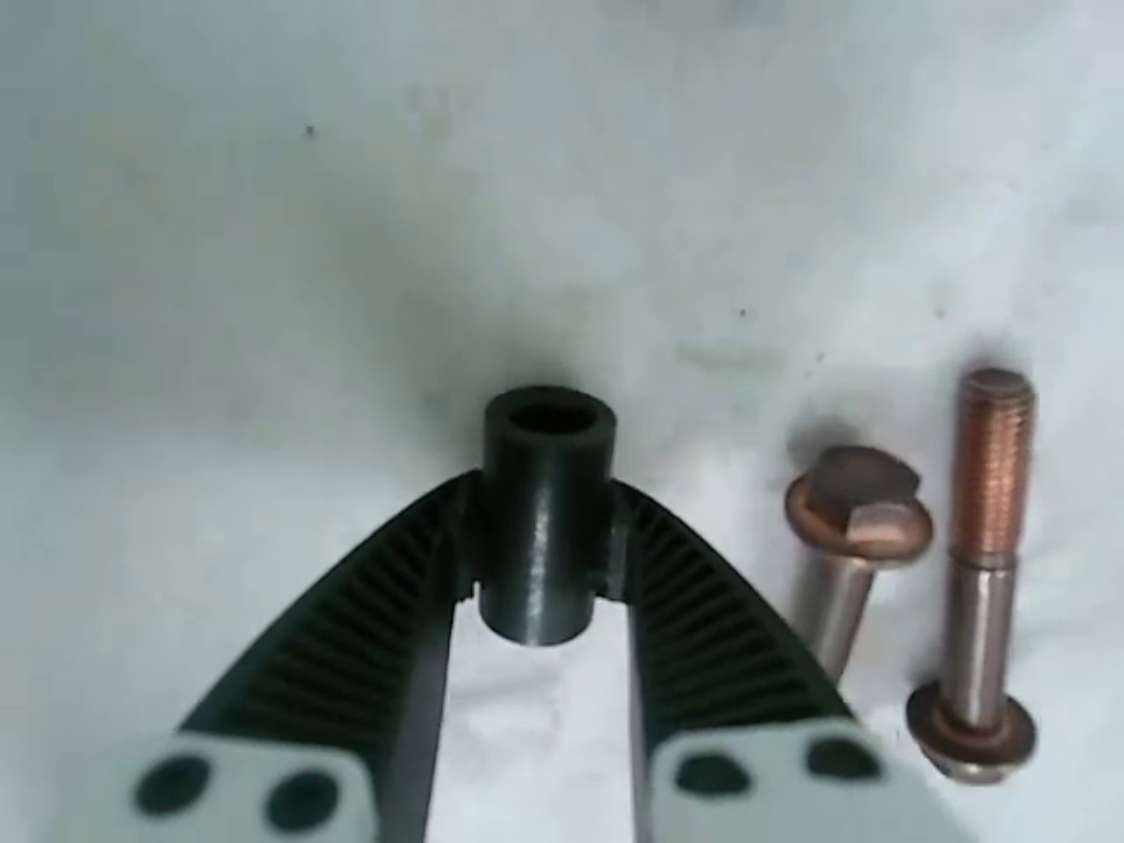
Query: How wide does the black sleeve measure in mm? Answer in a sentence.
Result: The estimated width of the black sleeve is 26 mm.
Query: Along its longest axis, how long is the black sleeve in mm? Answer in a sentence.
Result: End to end, the black sleeve spans about 42 mm.
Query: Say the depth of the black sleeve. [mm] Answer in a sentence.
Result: The black sleeve sits 120 mm from the camera.
